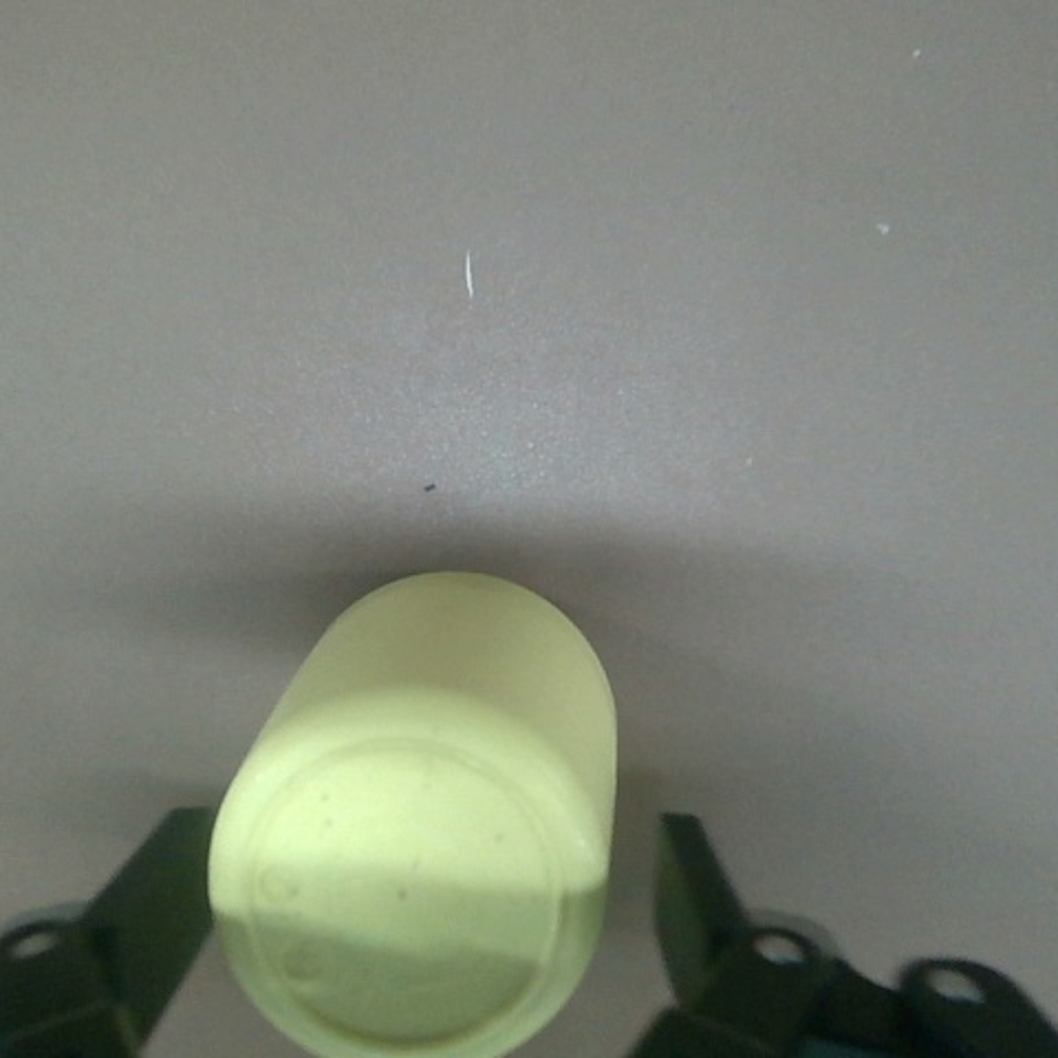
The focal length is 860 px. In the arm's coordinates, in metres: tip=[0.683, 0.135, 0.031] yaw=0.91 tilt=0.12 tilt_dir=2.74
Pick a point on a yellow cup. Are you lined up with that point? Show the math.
Yellow cup: pixel (413, 843)
Spot straight below the gripper: (443, 842)
Error right in the image ≈ 0.000 m
Error up in the image ≈ 0.018 m
Image right, in the arm's axes = (cos(yaw), sin(yaw)) = (cos(0.91), sin(0.91)) = (0.614, 0.790)
Image up, in the arm's axes = (-sin(yaw), cos(yaw)) = (-0.790, 0.614)
Move = error right × image right + error up × image up = 0.000 × (0.614, 0.790) + 0.018 × (-0.790, 0.614) = (-0.014, 0.011) m
Goal = tip + move = (0.683, 0.135) + (-0.014, 0.011) = (0.669, 0.146) m
Distance to move = √((-0.014)² + 0.011²) = 0.018 m
Lined up (within 0.02 m)? 0.018 < 0.02, so yes
